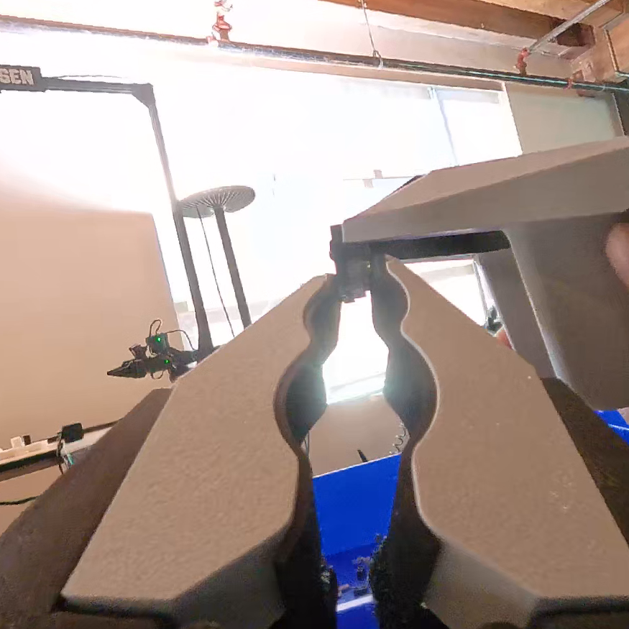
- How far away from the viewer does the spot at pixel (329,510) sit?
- The spot at pixel (329,510) sits about 74.0 cm away.
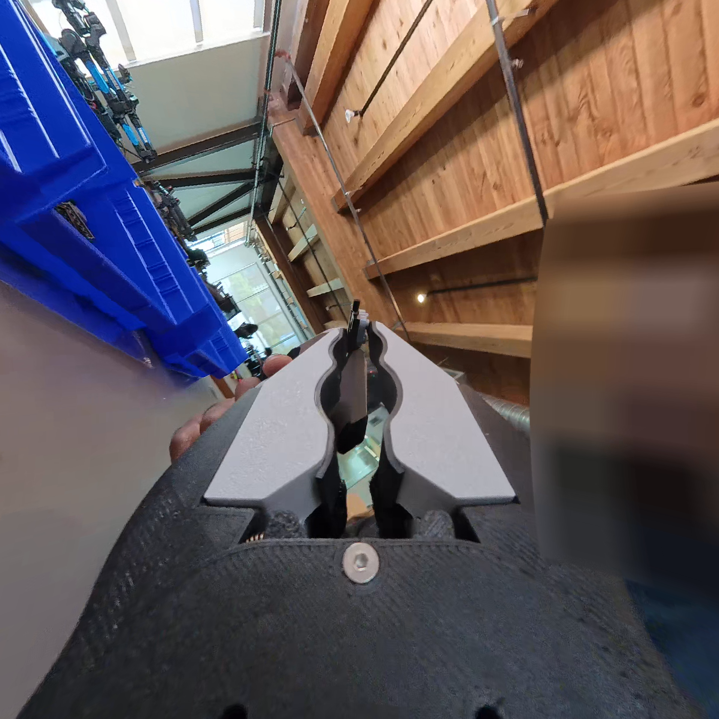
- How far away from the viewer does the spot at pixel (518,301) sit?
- The spot at pixel (518,301) sits about 317.0 cm away.
